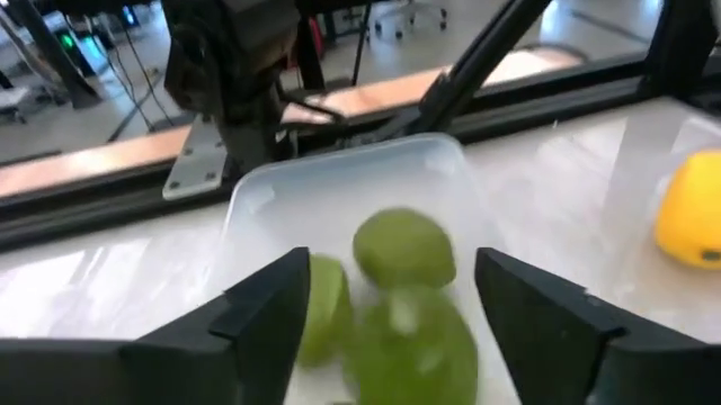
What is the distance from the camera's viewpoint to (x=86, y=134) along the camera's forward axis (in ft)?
9.663

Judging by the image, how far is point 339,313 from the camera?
18.2 centimetres

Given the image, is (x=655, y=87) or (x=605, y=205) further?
(x=655, y=87)

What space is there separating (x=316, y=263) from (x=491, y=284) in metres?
0.120

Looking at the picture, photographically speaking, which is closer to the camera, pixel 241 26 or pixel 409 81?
pixel 241 26

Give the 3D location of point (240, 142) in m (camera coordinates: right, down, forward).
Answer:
(-0.097, -0.051, 0.287)

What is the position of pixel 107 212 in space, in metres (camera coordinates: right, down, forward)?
(-0.232, 0.005, 0.328)

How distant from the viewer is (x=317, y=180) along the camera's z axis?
238 mm

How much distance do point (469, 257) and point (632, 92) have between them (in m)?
0.244

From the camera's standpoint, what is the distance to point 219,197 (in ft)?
1.064

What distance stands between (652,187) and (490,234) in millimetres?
121

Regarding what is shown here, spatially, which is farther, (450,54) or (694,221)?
(450,54)

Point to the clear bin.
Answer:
[350,192]

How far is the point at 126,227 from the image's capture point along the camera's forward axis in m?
0.325

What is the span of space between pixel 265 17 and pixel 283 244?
0.153 m

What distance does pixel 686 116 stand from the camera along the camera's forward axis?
0.305 m

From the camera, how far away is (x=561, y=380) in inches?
2.73

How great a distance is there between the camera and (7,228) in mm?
337
